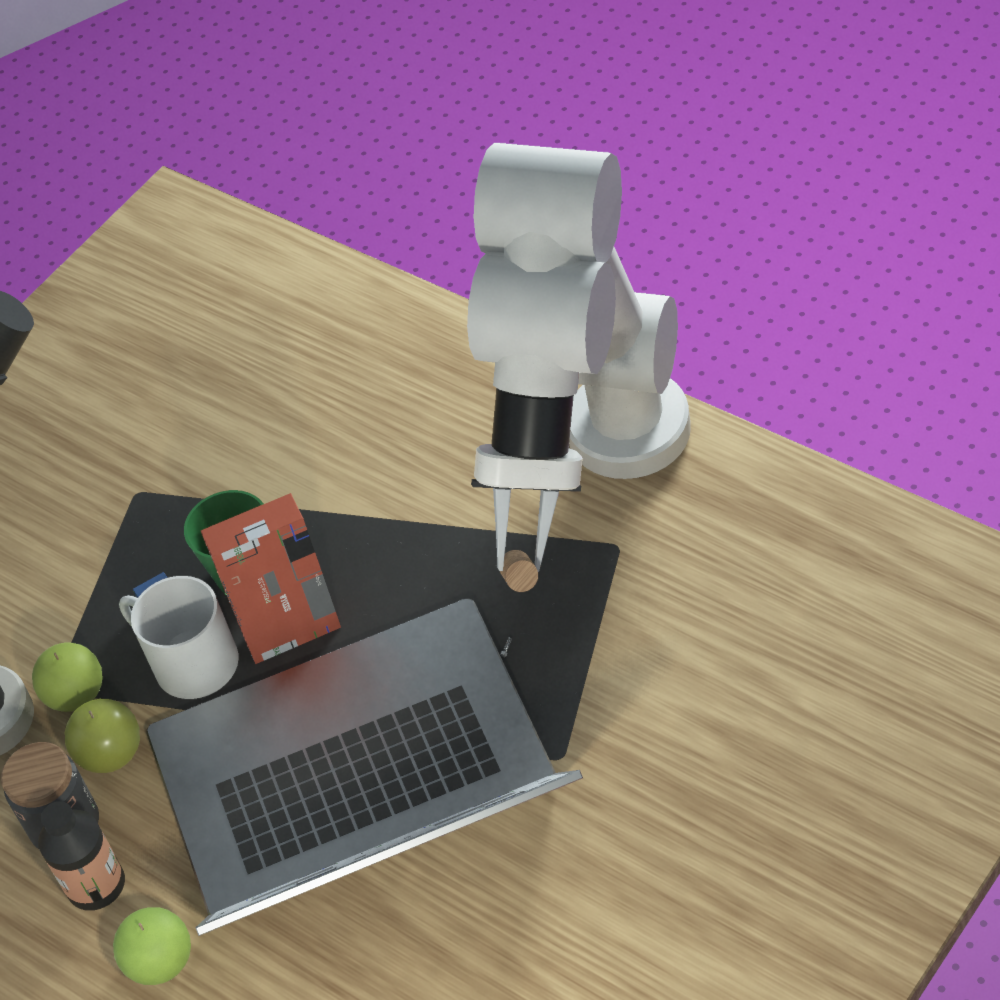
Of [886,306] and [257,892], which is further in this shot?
[886,306]

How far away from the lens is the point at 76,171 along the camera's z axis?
4325mm

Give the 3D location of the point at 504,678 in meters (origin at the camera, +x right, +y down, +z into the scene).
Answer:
(0.004, 0.179, 2.369)

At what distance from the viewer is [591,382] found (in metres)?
2.431

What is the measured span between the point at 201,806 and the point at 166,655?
156mm

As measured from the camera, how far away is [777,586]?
240.5cm

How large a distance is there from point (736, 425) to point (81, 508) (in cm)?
72.4

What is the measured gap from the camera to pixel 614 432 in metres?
2.501

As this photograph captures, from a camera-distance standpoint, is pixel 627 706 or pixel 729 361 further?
pixel 729 361

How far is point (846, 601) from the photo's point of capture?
2381 mm

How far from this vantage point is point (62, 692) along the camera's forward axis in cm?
239.3

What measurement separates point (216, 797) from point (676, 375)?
65.08 inches

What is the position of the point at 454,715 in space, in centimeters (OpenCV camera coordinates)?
(-4.5, 21.4, 235.0)

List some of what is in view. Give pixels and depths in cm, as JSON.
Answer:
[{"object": "bottle", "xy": [80, 857], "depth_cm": 221.8}, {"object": "laptop", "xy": [348, 761], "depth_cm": 233.5}]

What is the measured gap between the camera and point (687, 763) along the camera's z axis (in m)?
2.291

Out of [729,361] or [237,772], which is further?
[729,361]

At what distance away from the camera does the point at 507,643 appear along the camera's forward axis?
2404 millimetres
